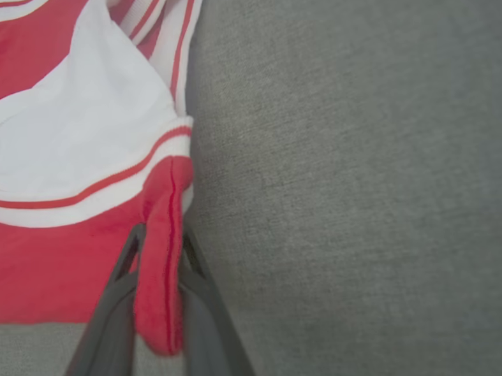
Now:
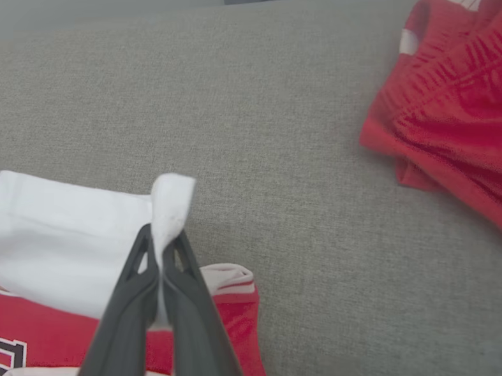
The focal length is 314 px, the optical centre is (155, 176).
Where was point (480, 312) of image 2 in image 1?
out of view
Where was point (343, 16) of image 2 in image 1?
out of view
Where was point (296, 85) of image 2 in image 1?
out of view
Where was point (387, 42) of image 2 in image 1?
out of view
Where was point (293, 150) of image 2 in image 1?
out of view
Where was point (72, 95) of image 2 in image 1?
out of view
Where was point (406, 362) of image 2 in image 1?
out of view
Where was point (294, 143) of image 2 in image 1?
out of view
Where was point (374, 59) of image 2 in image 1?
out of view
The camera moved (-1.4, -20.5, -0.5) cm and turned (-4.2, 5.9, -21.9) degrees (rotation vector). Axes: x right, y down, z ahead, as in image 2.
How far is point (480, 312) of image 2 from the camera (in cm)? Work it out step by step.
Match in image 1: out of view, so can't triangulate
Depth ≈ 13.5 cm
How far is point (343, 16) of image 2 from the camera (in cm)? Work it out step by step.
Match in image 1: out of view, so can't triangulate
Depth ≈ 24.1 cm
